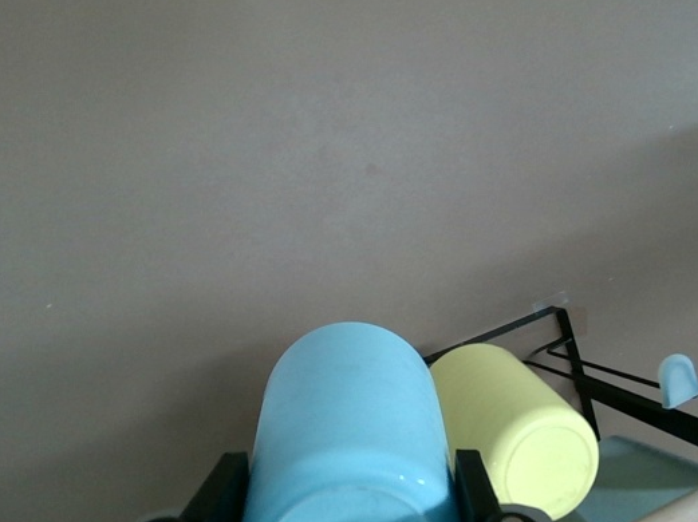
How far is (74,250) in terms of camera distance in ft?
1.101

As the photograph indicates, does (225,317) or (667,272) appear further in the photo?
(667,272)

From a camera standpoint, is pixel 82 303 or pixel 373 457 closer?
pixel 373 457

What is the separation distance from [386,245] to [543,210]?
0.130 m

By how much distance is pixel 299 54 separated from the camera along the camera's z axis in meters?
0.360

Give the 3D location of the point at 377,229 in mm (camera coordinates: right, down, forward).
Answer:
(21, -22, 374)

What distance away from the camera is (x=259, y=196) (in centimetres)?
35.7

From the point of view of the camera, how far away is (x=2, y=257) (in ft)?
1.075

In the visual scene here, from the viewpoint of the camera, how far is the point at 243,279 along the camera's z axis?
356 mm

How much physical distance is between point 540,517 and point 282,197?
0.280m

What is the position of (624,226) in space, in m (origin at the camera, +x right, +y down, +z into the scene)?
(0.228, -0.028, 0.414)

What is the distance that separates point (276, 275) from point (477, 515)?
0.261m

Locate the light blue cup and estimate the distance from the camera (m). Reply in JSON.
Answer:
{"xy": [349, 466], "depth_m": 0.123}

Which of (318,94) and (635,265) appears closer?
(318,94)

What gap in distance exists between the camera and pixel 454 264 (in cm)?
38.6

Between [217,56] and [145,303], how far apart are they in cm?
16.8

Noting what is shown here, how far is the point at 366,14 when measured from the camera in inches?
14.48

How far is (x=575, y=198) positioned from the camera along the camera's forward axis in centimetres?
40.4
